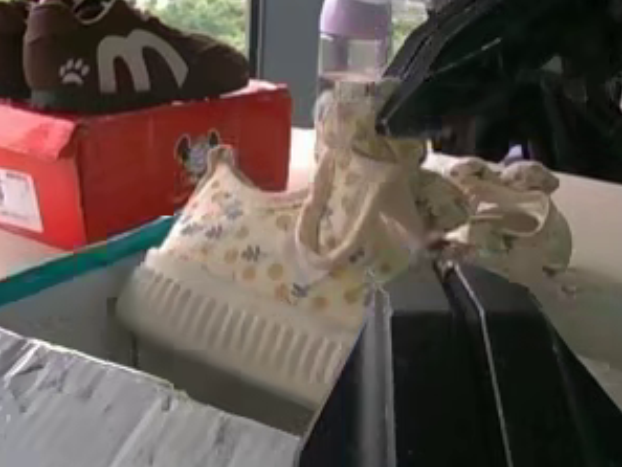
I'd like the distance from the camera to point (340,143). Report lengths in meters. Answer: 0.240 meters
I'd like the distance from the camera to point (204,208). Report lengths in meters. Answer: 0.291 meters
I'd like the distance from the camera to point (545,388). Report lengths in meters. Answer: 0.067 meters
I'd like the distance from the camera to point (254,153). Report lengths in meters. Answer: 0.629 meters
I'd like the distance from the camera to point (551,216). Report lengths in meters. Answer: 0.280 meters
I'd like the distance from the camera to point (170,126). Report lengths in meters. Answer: 0.552 meters
